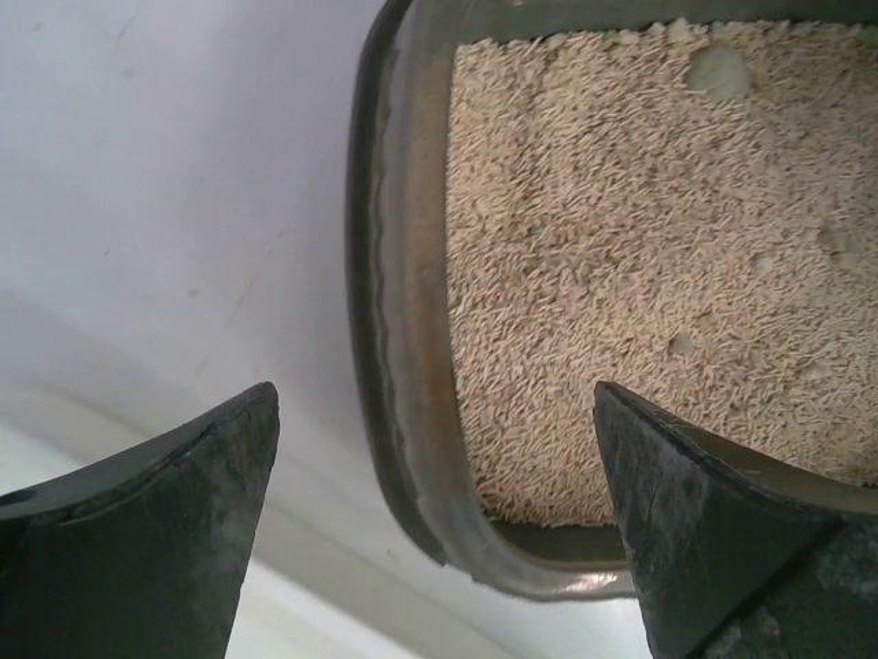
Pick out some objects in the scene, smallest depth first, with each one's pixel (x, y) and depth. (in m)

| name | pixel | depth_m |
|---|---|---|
| gray plastic tray | [398, 294] | 0.172 |
| beige granular litter | [608, 218] | 0.247 |

